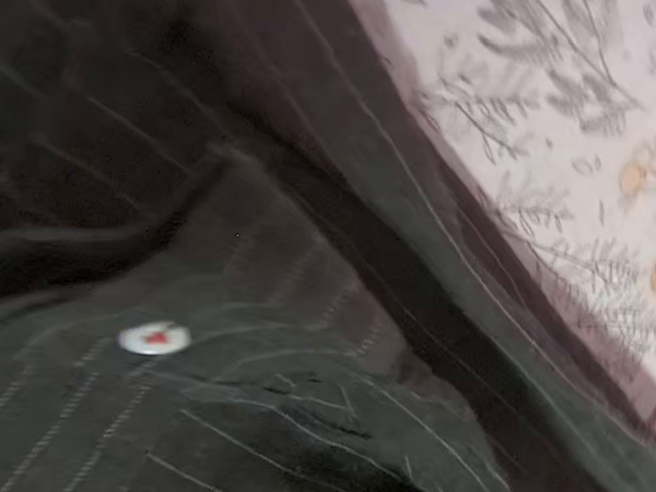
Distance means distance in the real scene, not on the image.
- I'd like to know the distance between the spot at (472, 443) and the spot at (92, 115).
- 3.9 in
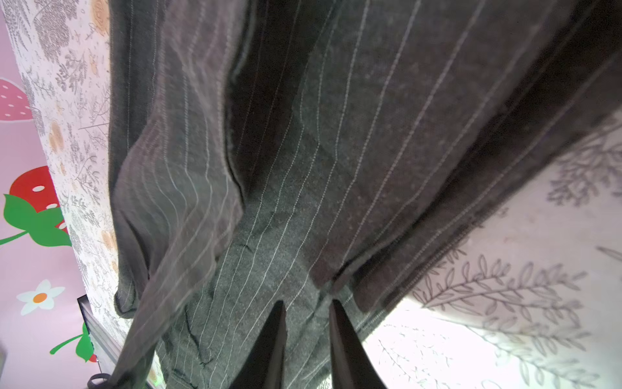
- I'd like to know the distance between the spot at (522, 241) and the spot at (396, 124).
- 2.3 in
